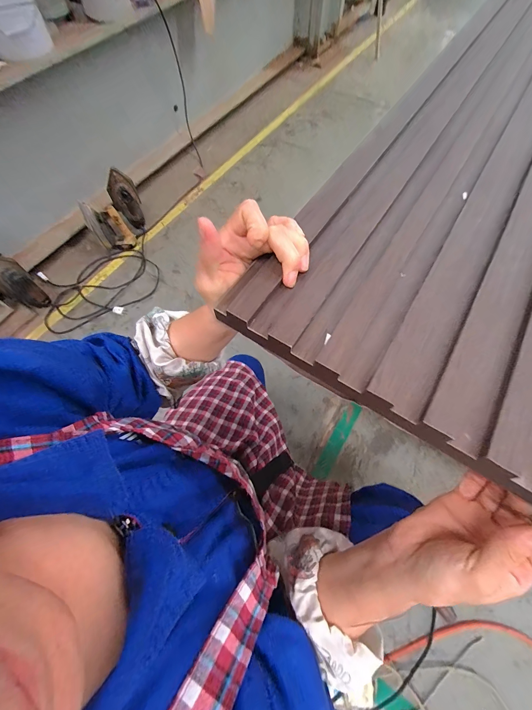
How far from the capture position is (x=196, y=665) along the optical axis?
6.90 inches

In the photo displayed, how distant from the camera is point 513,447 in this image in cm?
17.6

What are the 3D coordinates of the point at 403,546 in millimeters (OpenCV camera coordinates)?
(114, 159, 238)

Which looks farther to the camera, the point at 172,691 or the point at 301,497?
the point at 301,497

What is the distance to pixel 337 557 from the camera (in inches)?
11.47

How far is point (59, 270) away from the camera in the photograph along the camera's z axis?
4.035 ft

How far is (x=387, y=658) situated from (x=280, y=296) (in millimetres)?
978

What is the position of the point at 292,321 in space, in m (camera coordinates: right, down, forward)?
(0.020, -0.026, 0.220)

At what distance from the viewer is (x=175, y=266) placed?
1276mm

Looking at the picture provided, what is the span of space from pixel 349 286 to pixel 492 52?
488 mm

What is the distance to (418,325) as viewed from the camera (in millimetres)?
212

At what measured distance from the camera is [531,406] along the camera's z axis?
187 mm

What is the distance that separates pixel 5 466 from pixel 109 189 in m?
1.400

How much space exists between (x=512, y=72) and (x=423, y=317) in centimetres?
44.3

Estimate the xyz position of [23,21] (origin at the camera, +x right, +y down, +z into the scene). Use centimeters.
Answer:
(-69.2, -95.0, 81.5)

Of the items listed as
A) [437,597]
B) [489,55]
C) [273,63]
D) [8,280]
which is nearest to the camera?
[437,597]

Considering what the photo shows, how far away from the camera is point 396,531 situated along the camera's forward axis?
0.248m

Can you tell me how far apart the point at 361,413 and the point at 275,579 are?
76.0 cm

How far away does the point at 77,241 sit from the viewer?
49.16 inches

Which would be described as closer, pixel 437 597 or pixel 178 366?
pixel 437 597

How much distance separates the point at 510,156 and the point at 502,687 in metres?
1.145

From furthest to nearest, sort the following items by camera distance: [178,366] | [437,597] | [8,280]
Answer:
[8,280] > [178,366] > [437,597]
